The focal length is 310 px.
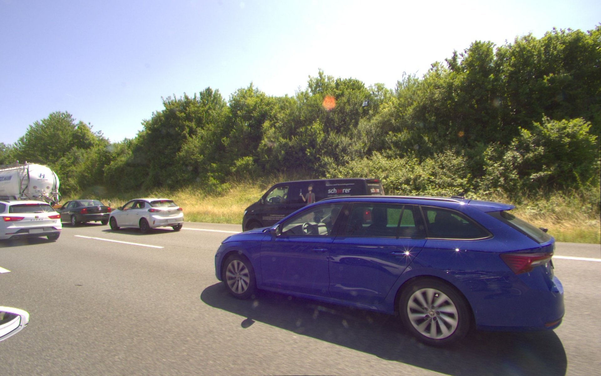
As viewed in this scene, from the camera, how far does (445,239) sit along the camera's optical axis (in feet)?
10.2

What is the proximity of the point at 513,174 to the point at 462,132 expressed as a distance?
6.33 m

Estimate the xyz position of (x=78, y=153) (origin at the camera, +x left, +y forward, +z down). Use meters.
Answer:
(35.03, 48.42, -6.06)

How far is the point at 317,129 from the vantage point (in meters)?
23.6

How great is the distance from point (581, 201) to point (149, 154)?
1410 inches

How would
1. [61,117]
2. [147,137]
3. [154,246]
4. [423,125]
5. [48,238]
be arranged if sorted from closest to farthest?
[154,246] → [48,238] → [423,125] → [147,137] → [61,117]

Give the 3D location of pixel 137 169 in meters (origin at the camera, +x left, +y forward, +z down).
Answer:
(19.04, 35.92, -2.71)

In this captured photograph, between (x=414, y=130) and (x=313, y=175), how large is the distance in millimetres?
7974

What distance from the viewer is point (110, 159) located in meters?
41.2

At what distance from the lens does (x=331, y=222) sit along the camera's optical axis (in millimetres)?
5316

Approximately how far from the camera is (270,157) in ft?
88.8

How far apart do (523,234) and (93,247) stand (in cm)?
1066

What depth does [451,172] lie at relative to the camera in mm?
16503

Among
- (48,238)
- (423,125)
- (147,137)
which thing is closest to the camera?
(48,238)

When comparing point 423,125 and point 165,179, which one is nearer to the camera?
point 423,125

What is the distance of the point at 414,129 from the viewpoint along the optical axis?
22.3m

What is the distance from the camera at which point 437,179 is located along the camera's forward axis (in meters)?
16.6

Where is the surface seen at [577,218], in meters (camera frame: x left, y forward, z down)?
(-10.90, 12.10, 0.93)

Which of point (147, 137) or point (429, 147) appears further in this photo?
point (147, 137)

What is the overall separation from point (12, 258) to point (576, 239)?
16.0 metres

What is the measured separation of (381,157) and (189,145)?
67.2 ft

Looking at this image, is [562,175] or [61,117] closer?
[562,175]

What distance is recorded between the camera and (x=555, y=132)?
46.8 ft
